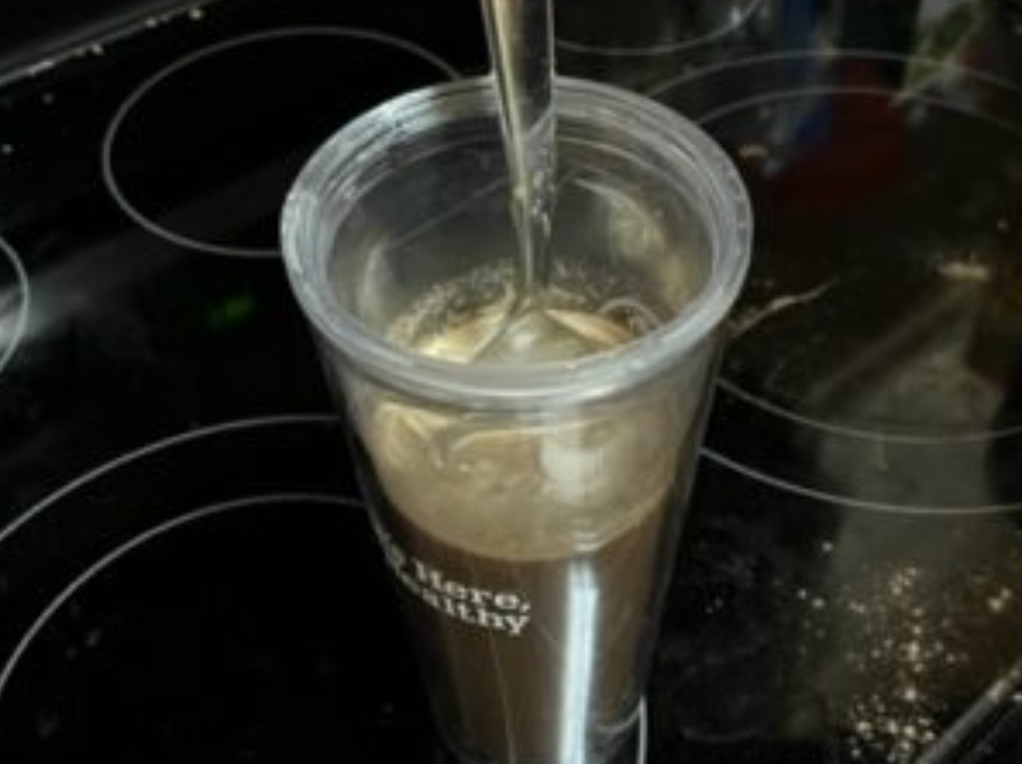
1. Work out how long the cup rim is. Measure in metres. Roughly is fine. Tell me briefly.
Approximately 0.09 meters.
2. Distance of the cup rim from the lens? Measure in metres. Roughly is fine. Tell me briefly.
0.41 meters, roughly.
